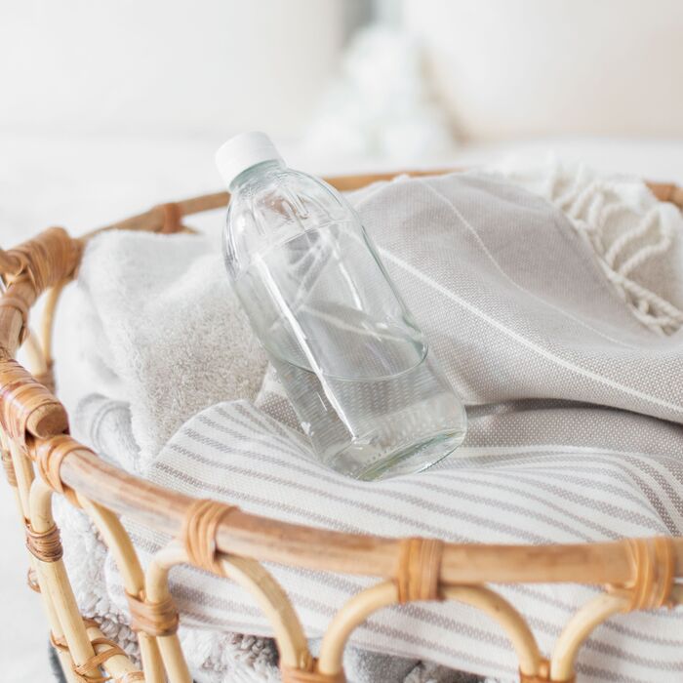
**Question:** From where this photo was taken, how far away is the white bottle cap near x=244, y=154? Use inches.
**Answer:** 26.0

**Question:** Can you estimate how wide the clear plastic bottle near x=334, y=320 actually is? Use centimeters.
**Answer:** 7.1

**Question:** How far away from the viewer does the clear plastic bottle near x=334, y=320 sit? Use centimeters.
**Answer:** 70.9

